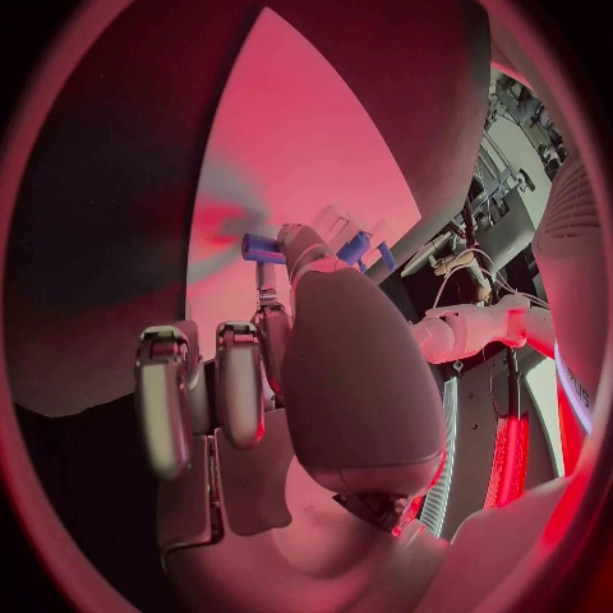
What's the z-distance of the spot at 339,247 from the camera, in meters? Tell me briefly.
The camera is separated from the spot at 339,247 by 0.179m.
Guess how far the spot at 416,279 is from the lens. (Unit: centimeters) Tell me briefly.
From where the picture was taken, the spot at 416,279 is about 208.0cm away.
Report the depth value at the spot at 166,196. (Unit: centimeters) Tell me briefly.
The depth of the spot at 166,196 is 6.7cm.
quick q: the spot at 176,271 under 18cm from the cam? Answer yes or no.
yes
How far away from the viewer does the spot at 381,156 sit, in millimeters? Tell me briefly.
The z-distance from the camera to the spot at 381,156 is 117mm.
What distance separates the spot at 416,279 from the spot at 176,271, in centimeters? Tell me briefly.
The estimated distance from the spot at 176,271 to the spot at 416,279 is 262.0cm.
